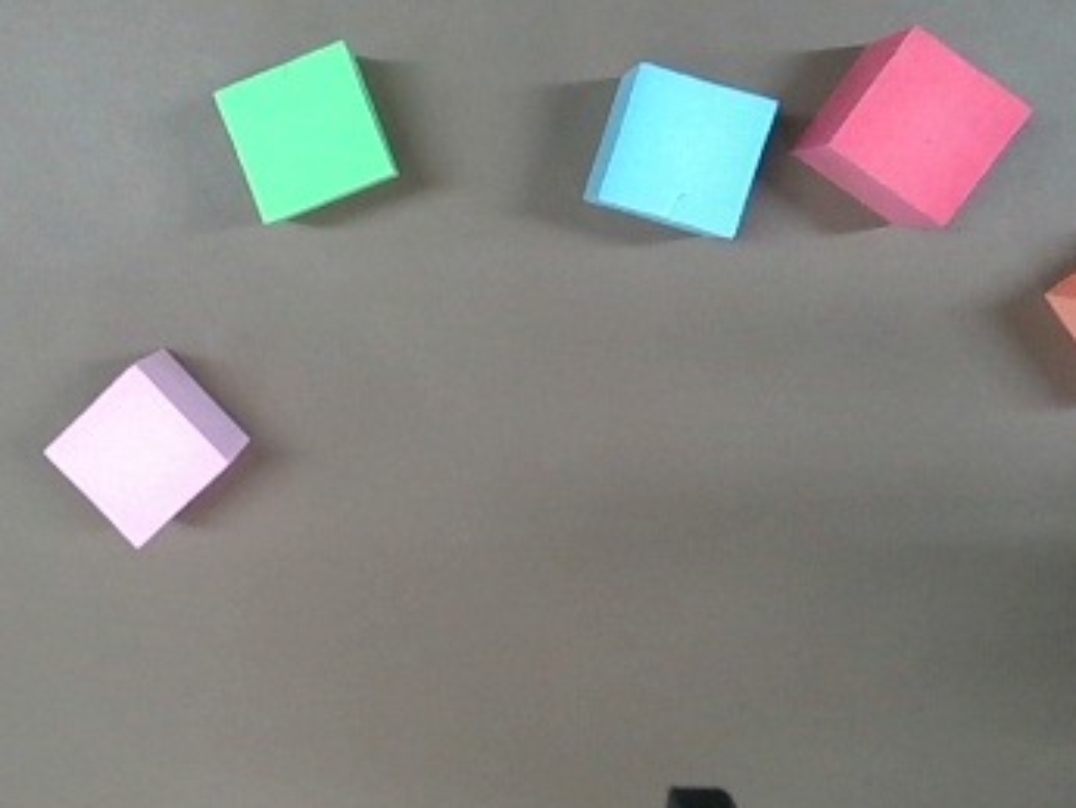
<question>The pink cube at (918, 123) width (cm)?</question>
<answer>7.1</answer>
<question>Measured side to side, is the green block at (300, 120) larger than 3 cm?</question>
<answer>Yep</answer>
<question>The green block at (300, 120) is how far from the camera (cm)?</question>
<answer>51.4</answer>
